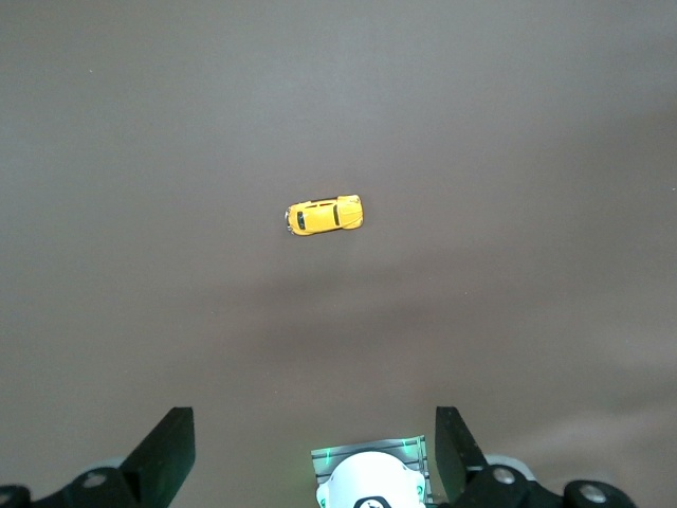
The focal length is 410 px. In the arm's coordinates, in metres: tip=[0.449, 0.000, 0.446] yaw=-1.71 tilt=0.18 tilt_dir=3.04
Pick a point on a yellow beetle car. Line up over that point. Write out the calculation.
Yellow beetle car: at (321, 216)
Where the gripper would land: (331, 222)
Gap right in the picture ≈ -0.014 m
Gap up in the picture ≈ 0.009 m
Picture right, in the arm's axes = (cos(yaw), sin(yaw)) = (cos(-1.71), sin(-1.71)) = (-0.139, -0.990)
Picture up, in the arm's axes = (-sin(yaw), cos(yaw)) = (0.990, -0.139)
Move = gap right * picture right + gap up * picture up = -0.014 * (-0.139, -0.990) + 0.009 * (0.990, -0.139) = (0.011, 0.013) m
Goal = tip + move = (0.449, 0.000) + (0.011, 0.013) = (0.460, 0.013) m
Length of the move = sqrt(0.011^2 + 0.013^2) = 0.017 m
Lined up already (within 0.02 m)? 0.017 < 0.02, so yes
